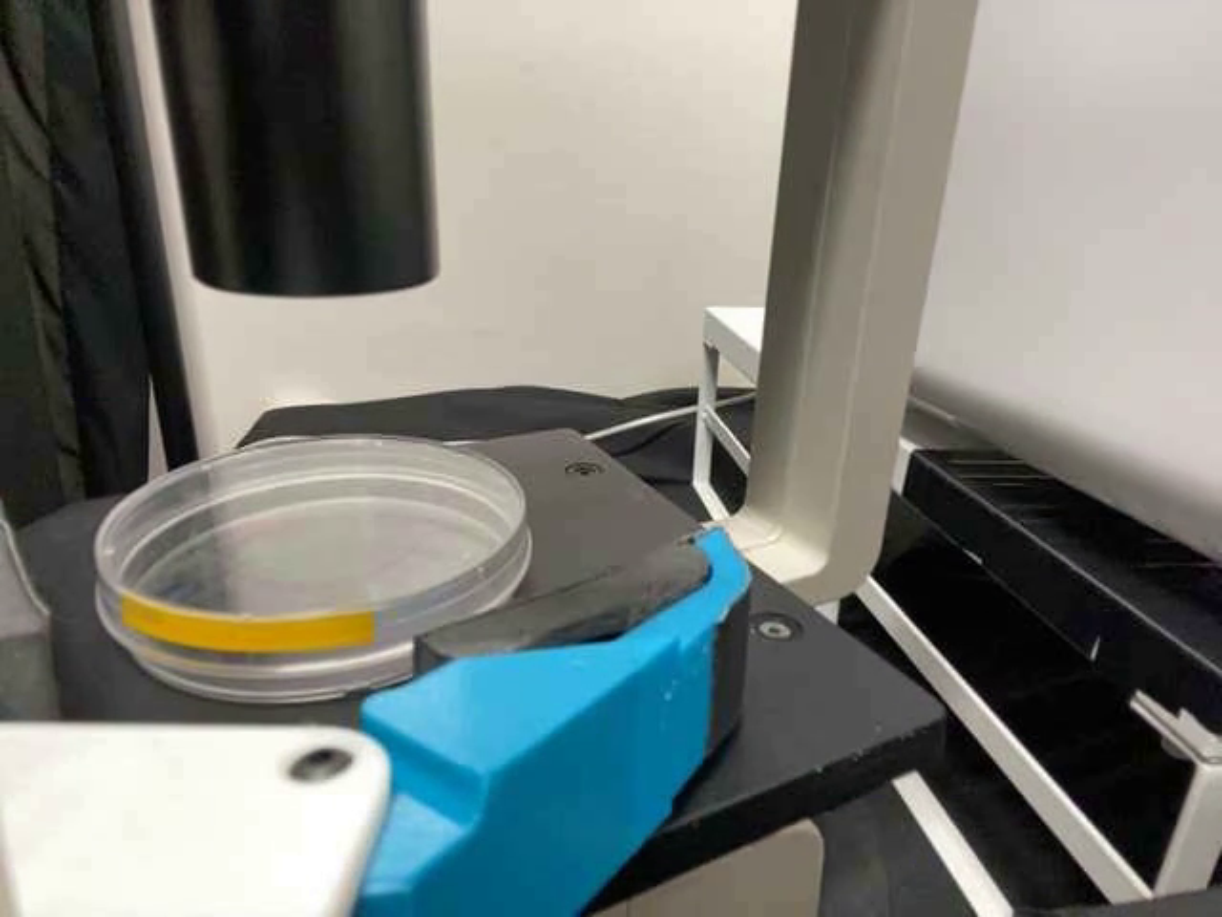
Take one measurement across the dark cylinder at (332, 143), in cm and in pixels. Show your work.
Actual size: about 4.2 cm
Edge pixels: (174, 152), (429, 138)
Apparent size = sqrt((429 - 174)^2 + (152 - 138)^2) = 255 px
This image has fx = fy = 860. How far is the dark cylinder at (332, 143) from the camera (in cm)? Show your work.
Depth = focal length * actual size / apparent size = 860 * 4.2 / 255 = 14.2 cm
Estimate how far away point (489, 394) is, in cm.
96.0
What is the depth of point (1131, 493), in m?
0.26
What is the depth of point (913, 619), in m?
0.41
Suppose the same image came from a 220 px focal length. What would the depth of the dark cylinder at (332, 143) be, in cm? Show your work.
Depth = focal length * actual size / apparent size = 220 * 4.2 / 255 = 3.6 cm
